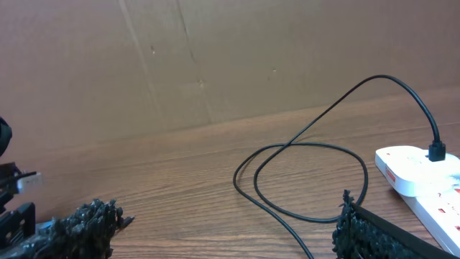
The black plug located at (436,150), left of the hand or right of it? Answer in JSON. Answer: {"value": "right"}
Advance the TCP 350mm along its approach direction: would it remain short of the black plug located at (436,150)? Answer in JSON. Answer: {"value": false}
